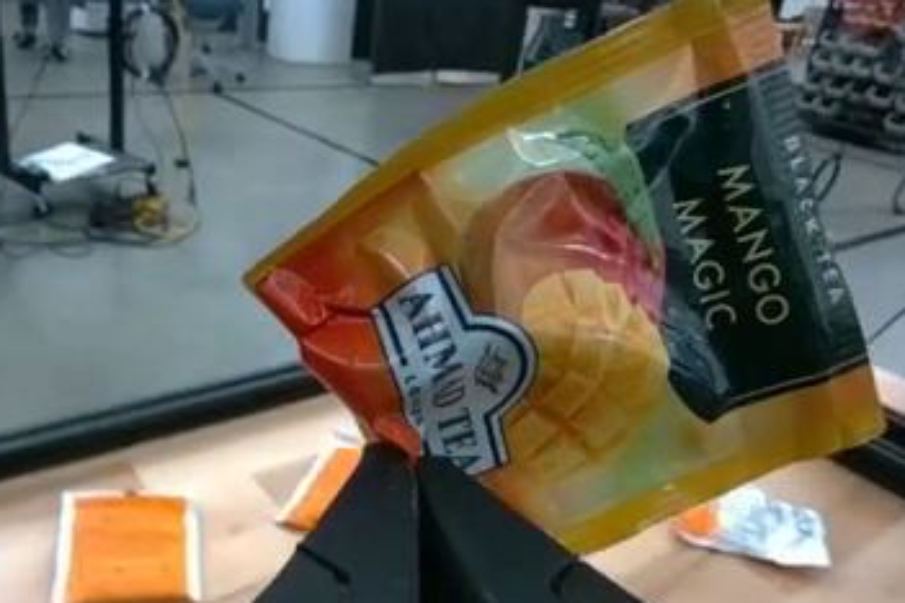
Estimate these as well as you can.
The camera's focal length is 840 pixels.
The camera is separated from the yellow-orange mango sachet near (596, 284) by 11.9 cm.
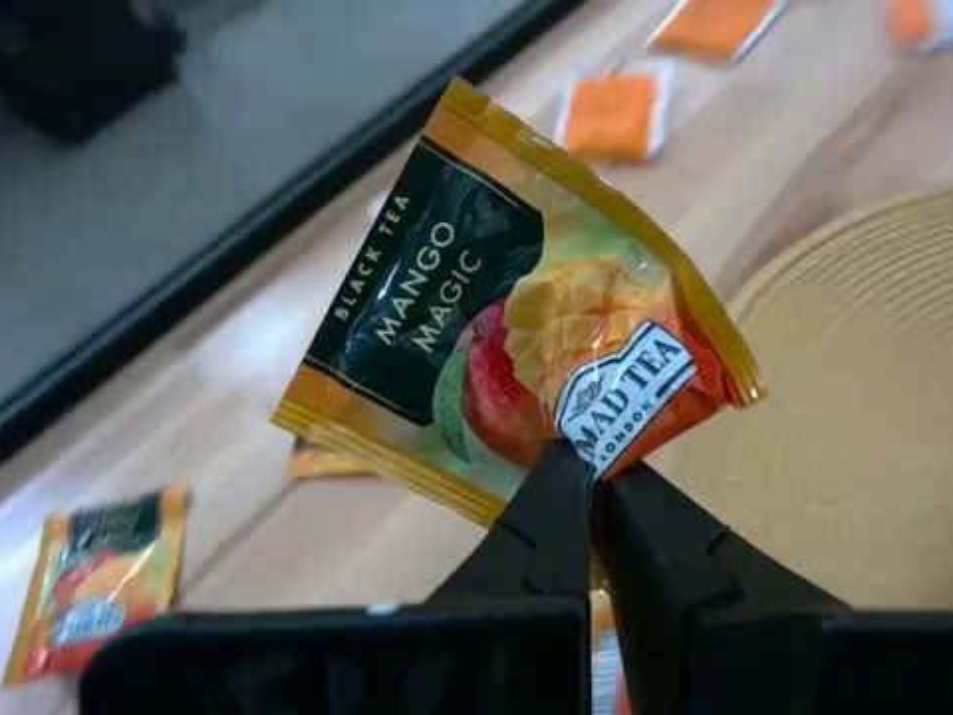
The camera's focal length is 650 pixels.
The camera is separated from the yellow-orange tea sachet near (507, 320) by 10.7 cm.
